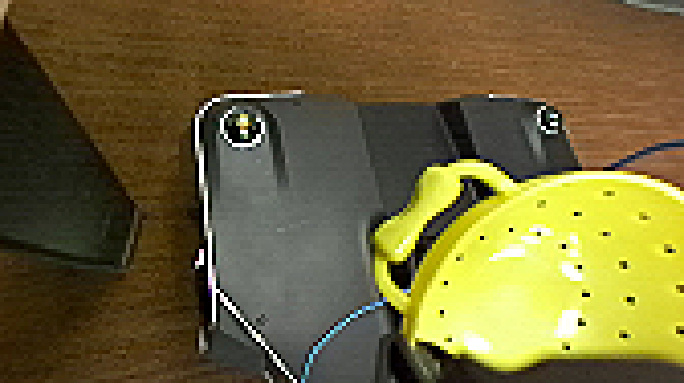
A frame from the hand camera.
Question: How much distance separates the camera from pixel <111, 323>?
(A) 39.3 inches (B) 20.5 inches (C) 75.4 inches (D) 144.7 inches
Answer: B

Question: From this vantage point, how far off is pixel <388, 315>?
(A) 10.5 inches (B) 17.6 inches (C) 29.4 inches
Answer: B

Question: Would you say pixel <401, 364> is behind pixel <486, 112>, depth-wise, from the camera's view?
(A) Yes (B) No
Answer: B

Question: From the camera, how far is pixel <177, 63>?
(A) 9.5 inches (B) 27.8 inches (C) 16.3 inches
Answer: B

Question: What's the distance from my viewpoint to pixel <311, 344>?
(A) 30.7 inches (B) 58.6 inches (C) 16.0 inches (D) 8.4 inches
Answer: C

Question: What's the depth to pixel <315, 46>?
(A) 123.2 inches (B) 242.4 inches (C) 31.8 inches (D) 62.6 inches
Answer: C

